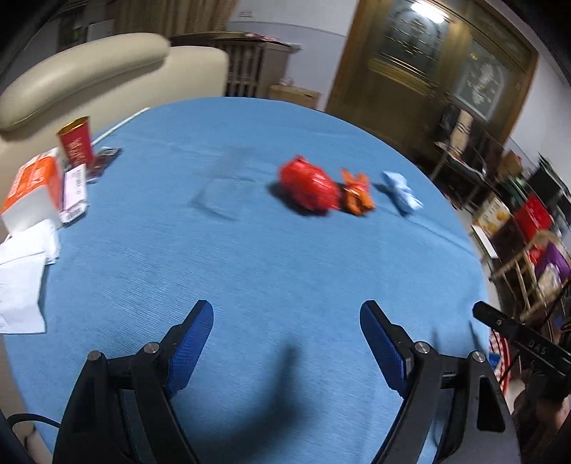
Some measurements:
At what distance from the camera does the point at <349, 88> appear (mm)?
That's 1917mm.
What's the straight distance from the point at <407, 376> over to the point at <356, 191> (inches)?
Straight line: 10.1in.
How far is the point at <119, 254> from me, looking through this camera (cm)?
The point at <119, 254> sits about 17.6cm away.
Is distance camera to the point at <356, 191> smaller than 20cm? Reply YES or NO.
NO
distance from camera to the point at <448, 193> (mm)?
Looks like 1968mm.
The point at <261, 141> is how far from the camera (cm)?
36.7cm.
